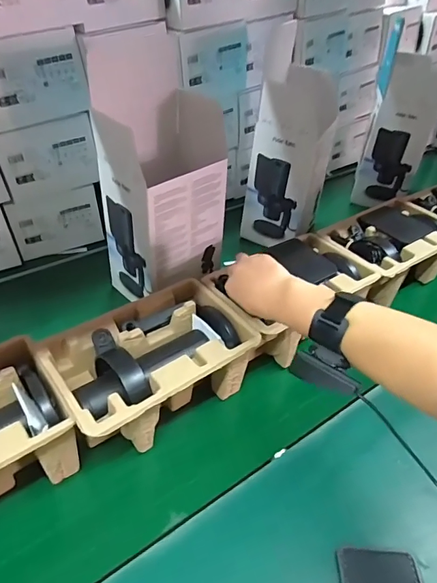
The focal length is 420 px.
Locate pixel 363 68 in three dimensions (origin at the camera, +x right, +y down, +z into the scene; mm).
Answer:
(361, -554, 1039)

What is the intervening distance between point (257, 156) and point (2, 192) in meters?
0.431

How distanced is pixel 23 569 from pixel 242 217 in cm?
64.7

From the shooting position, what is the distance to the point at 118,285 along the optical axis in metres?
0.700

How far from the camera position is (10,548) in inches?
17.26

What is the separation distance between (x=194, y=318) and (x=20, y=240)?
0.374m

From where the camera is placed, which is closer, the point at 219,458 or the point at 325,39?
the point at 219,458

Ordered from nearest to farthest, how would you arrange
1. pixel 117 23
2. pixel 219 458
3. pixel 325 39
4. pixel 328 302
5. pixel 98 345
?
pixel 328 302
pixel 98 345
pixel 219 458
pixel 117 23
pixel 325 39

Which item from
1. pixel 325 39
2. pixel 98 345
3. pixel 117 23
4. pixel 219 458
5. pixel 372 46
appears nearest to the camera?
pixel 98 345

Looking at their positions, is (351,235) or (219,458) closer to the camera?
(219,458)

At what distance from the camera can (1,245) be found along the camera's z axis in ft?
2.285

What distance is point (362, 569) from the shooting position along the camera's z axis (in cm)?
41.0

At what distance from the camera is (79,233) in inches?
30.27

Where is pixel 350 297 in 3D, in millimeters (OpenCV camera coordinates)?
(127, 6, 401)

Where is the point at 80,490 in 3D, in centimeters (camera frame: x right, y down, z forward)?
(-16.1, 23.1, 48.7)

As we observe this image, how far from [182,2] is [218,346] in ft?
1.785

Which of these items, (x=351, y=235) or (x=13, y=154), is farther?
(x=351, y=235)

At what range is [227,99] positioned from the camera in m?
0.808

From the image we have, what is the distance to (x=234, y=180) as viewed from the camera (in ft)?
3.050

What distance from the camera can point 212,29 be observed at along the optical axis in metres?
0.700

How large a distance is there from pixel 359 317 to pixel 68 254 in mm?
577

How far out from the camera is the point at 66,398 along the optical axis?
1.393 ft

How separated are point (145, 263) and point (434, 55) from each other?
3.516ft
